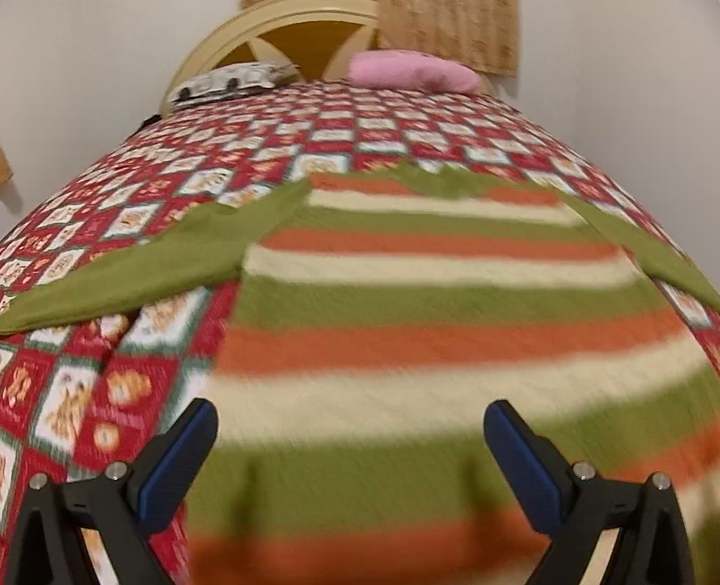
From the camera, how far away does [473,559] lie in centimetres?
10.5

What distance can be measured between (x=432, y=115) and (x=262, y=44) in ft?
4.055

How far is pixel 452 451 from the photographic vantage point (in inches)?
5.71

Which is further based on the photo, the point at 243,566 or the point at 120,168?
the point at 120,168

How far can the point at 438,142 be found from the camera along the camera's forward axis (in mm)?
566

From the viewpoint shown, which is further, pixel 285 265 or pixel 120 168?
pixel 120 168

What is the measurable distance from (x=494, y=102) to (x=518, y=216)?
3.709ft

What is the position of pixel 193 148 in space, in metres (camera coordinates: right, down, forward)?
(-0.368, -0.330, 0.607)

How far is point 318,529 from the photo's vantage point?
0.389 ft

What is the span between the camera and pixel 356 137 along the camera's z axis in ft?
1.873

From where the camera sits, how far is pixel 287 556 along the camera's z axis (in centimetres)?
10.8

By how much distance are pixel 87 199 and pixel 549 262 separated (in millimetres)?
792

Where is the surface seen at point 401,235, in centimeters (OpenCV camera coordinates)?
(3.8, -5.3, 29.4)

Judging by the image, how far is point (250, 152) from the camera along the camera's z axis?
529 mm

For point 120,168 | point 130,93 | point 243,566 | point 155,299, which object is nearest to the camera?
point 243,566

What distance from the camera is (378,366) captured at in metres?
0.183

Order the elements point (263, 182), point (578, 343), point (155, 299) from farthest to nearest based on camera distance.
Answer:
point (263, 182), point (155, 299), point (578, 343)

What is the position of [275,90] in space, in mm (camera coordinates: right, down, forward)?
(-368, -916, 1216)

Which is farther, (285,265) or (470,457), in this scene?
(285,265)

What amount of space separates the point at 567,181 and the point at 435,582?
589 mm

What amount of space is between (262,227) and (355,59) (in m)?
1.279

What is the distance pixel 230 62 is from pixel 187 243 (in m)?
1.681

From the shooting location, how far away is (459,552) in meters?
0.108
